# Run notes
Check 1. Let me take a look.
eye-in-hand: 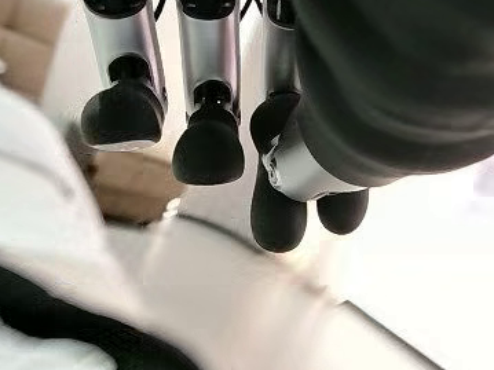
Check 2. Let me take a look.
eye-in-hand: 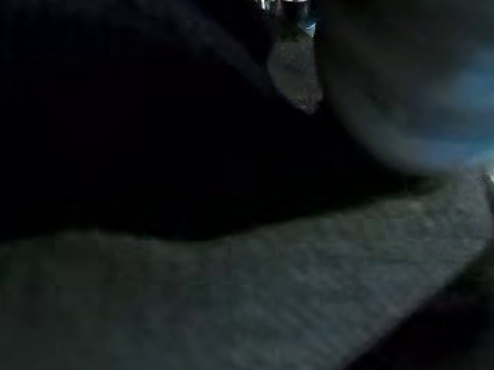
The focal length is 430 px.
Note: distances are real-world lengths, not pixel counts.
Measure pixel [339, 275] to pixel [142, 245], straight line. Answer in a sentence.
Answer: The real-world distance between pixel [339, 275] and pixel [142, 245] is approximately 3.0 cm.
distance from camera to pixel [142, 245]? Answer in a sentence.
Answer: Seen from the camera, pixel [142, 245] lies at a depth of 5.9 cm.
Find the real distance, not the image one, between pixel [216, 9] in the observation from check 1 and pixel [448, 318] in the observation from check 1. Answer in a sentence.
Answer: A string stretched from pixel [216, 9] in the observation from check 1 to pixel [448, 318] in the observation from check 1 would measure 201.8 cm.
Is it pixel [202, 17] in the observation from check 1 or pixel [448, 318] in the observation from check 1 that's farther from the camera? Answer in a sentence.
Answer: Ranking pixel [202, 17] in the observation from check 1 and pixel [448, 318] in the observation from check 1 by depth, the farther comes out as pixel [448, 318] in the observation from check 1.
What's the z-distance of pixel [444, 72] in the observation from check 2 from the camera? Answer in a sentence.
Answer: The camera's distance to pixel [444, 72] in the observation from check 2 comes out to 6.2 cm.
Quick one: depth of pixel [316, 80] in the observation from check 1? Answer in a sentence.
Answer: The distance from the camera to pixel [316, 80] in the observation from check 1 is 8.5 cm.
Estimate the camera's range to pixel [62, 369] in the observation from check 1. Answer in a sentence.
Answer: In camera coordinates, pixel [62, 369] in the observation from check 1 has a depth of 23.6 cm.
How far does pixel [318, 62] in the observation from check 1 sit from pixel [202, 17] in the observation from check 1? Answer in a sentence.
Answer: distance from pixel [202, 17] in the observation from check 1 to pixel [318, 62] in the observation from check 1 is roughly 7.3 cm
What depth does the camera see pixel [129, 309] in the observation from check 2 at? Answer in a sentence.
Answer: The z-distance from the camera to pixel [129, 309] in the observation from check 2 is 5.4 cm.
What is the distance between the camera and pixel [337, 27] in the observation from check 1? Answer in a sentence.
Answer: The camera sees pixel [337, 27] in the observation from check 1 at a depth of 6.9 cm.
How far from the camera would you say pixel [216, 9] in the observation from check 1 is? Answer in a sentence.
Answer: The depth of pixel [216, 9] in the observation from check 1 is 13.9 cm.
